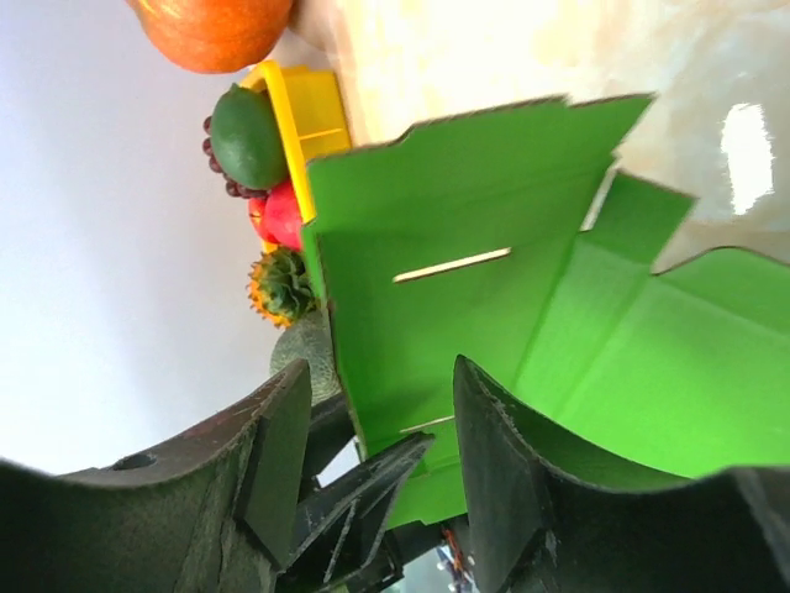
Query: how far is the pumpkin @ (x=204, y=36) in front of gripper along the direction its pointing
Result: approximately 33.7 centimeters
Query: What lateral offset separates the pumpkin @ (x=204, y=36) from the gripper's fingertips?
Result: 15.1 centimeters to the left
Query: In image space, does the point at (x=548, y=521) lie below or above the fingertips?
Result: below
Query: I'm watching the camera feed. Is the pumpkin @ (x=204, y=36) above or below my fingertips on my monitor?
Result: above
